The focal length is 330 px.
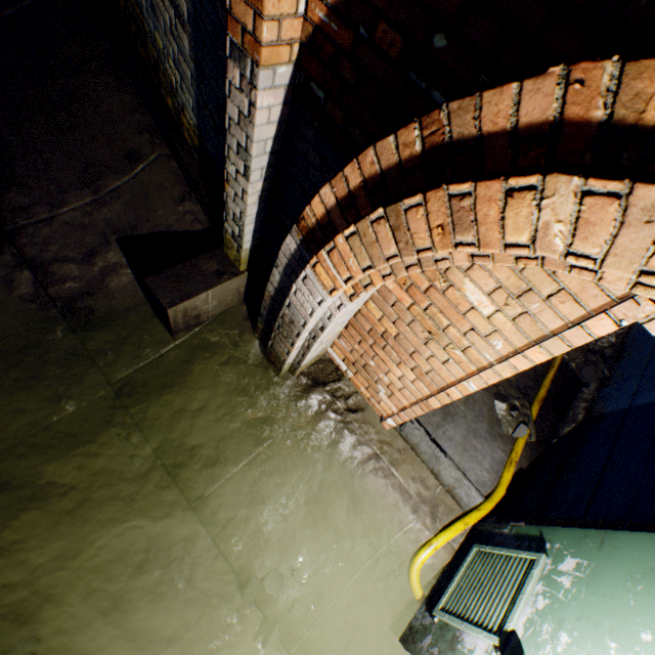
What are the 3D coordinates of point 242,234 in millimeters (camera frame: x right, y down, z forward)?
(-640, -694, 2453)

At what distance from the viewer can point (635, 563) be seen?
1.62 metres

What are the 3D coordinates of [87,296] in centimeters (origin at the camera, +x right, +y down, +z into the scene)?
(-202, -26, 276)

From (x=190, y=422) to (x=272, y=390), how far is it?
74 centimetres

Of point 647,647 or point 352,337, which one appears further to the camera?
point 352,337

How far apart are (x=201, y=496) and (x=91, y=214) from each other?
8.29ft

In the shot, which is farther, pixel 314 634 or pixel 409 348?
pixel 314 634

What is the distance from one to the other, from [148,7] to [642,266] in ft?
10.6

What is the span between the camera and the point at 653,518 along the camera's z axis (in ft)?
6.98

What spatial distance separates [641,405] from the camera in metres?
3.11

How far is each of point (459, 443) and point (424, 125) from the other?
116 inches

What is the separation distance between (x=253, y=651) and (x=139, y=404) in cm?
206

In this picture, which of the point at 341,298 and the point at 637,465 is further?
the point at 637,465

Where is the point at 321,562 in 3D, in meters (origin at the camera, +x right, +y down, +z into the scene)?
(-0.05, 1.89, 2.63)

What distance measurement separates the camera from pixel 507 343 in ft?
5.59

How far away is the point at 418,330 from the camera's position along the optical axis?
83.6 inches

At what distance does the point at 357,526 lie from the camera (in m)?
2.73

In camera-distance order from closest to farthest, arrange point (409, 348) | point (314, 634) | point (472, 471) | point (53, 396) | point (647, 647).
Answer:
point (647, 647) < point (409, 348) < point (314, 634) < point (53, 396) < point (472, 471)

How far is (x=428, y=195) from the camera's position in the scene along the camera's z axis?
108cm

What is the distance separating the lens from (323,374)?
10.0ft

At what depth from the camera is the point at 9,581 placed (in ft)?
7.22

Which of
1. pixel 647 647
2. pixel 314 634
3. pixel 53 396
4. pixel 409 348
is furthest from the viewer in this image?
pixel 53 396

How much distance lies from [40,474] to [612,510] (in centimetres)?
428
